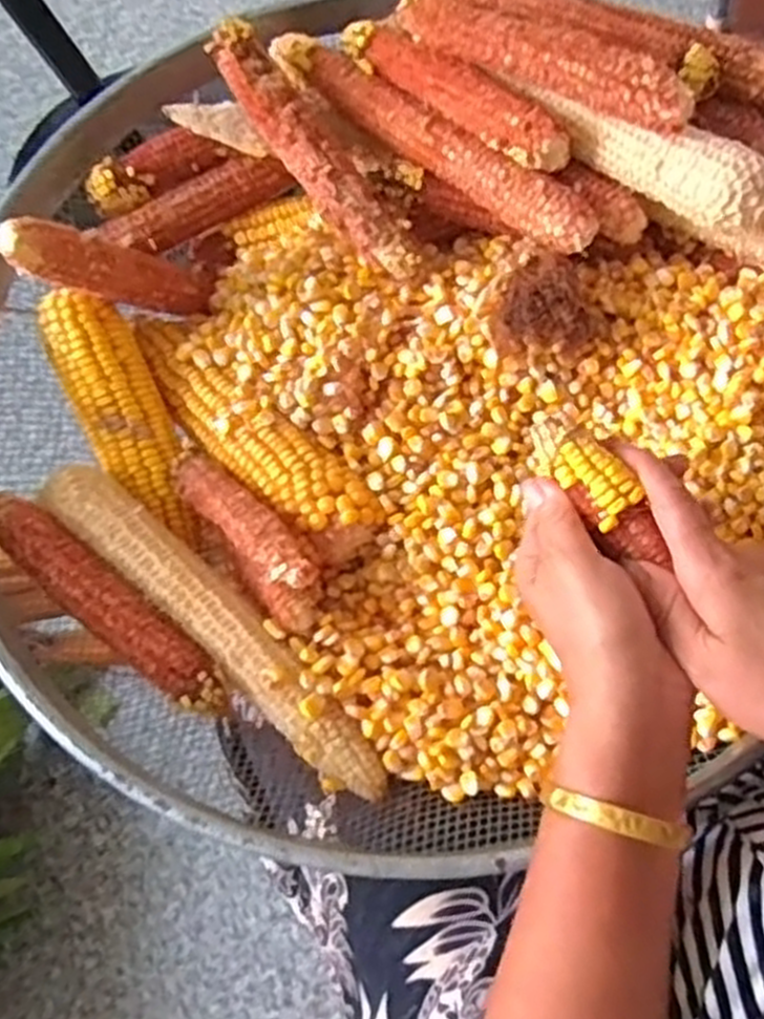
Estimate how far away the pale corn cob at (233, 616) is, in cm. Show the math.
Edges: (60, 470), (388, 790)
Physical size ~ 23.6 cm
Size in the image = sqrt((388 - 60)**2 + (790 - 470)**2) = 458 px
Focal length ~ 830 px
Depth = focal length * physical size / size in the image = 830 * 23.6 / 458 = 42.8 cm
